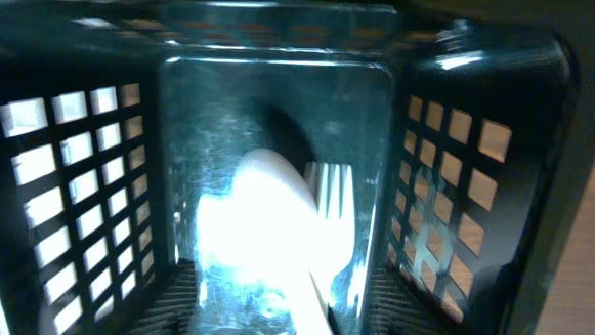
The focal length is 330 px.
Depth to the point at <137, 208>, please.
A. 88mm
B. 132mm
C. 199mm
B. 132mm

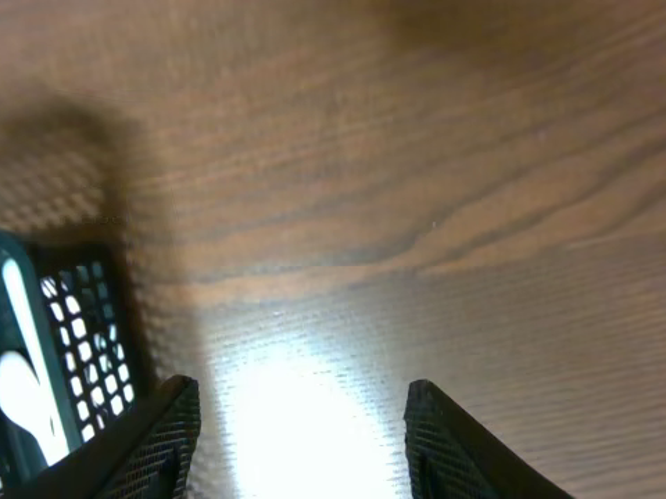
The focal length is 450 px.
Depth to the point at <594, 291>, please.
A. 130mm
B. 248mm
B. 248mm

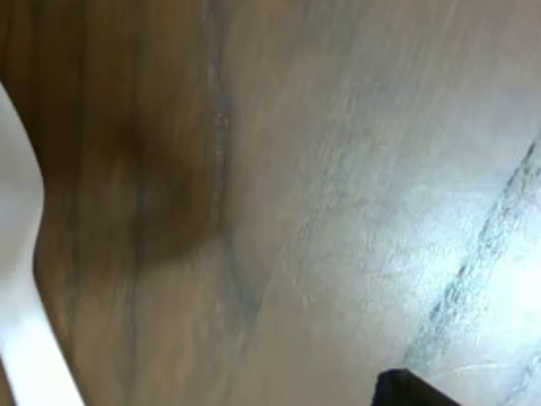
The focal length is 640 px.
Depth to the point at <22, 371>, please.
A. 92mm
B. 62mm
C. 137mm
C. 137mm

